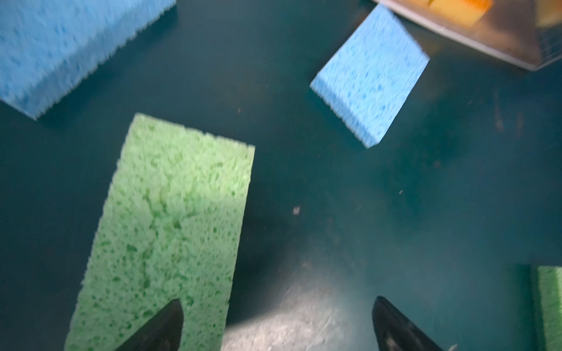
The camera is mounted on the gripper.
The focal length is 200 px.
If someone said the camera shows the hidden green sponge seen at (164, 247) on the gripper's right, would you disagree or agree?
Disagree
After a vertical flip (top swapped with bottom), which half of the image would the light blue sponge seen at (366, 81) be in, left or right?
Right
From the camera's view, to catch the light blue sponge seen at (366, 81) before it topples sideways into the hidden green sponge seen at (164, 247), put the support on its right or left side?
Left
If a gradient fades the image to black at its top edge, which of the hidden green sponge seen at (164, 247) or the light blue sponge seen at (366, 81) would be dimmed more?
The light blue sponge
